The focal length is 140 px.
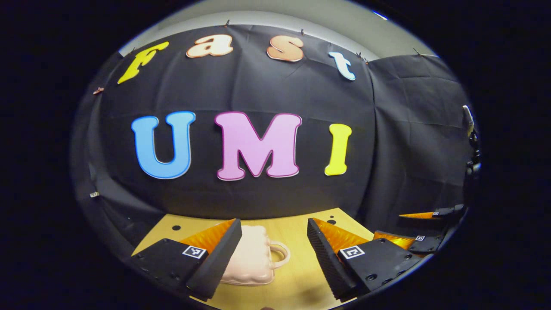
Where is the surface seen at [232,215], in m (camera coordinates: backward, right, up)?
(-0.662, -0.245, -0.350)

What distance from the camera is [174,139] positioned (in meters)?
0.483

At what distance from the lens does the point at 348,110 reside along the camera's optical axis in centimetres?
70.4

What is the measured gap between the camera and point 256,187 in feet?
2.120

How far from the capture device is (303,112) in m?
0.625

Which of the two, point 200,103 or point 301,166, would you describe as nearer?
point 200,103

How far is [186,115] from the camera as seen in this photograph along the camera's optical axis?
1.566 ft

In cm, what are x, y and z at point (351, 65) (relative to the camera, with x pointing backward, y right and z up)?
(-68.1, 53.2, 75.8)

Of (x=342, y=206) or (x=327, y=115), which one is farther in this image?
(x=342, y=206)

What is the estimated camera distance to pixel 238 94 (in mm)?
525

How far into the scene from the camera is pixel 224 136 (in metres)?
0.546

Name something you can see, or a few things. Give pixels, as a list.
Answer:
- wooden worktop (297, 282)

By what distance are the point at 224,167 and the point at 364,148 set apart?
2.738 ft

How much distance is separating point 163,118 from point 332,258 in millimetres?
736

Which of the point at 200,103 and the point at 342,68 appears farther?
the point at 342,68

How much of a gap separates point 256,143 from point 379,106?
986 mm

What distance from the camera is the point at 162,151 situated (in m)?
0.486

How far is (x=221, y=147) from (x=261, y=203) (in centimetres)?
36.9
